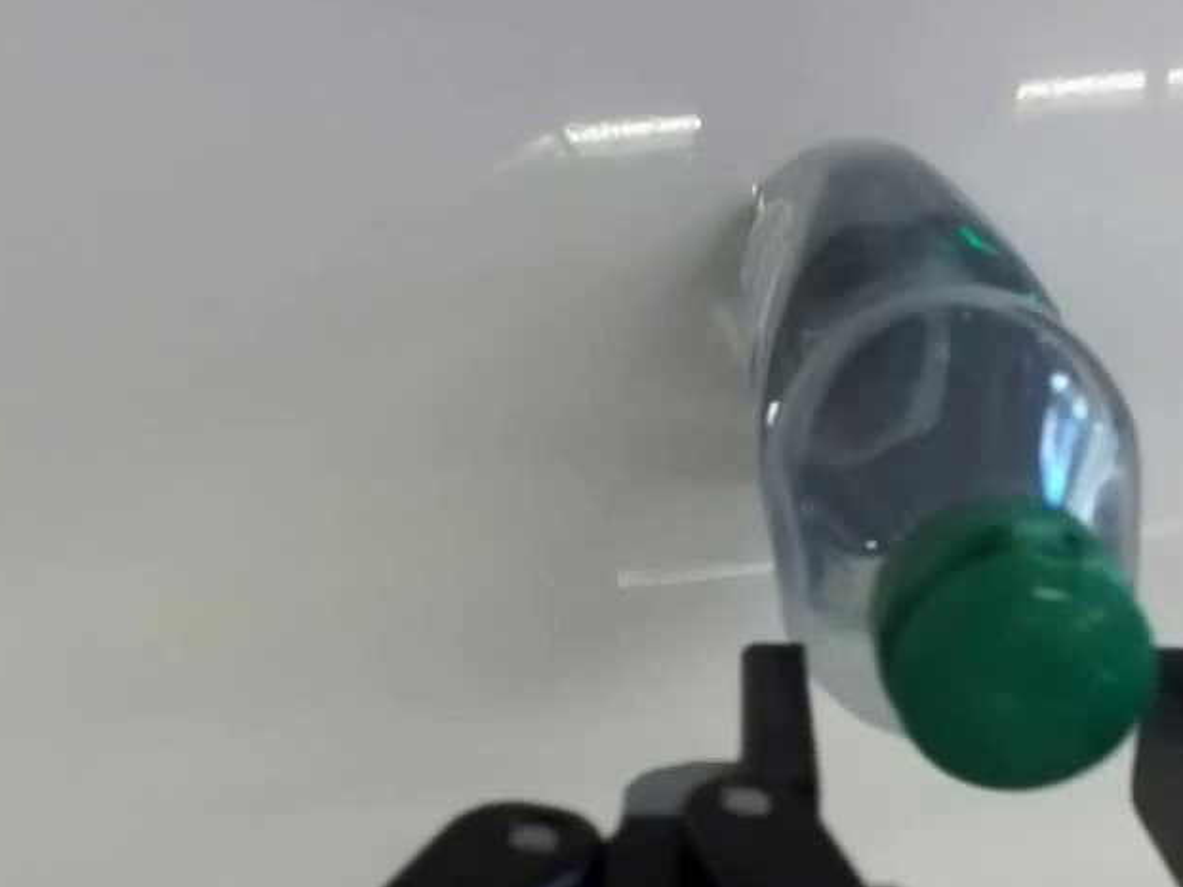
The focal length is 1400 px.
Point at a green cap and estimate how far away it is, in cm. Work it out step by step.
Pixel: (1018, 661)
Opposite edges: (955, 510), (1067, 779)
Apparent size = √((1067 − 955)² + (779 − 510)²) = 291 px
True size ≈ 3.2 cm
Distance from the camera = focal length × true size / apparent size = 1400 × 3.2 / 291 = 15.4 cm
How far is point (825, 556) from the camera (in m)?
0.18
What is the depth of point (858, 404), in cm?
19.1
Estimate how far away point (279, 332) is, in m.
0.36
